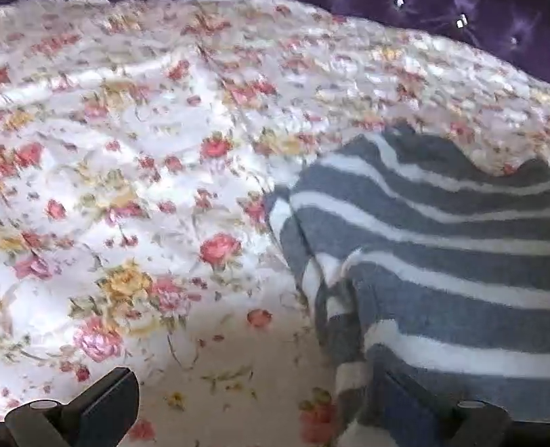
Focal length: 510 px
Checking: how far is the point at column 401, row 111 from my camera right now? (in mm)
Approximately 445 millimetres.
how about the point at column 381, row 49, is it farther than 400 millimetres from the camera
Yep.
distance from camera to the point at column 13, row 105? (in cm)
Approximately 39.8 centimetres.
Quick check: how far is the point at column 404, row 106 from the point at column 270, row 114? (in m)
Approximately 0.136 metres.
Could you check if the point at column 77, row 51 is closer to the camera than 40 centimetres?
Nope.
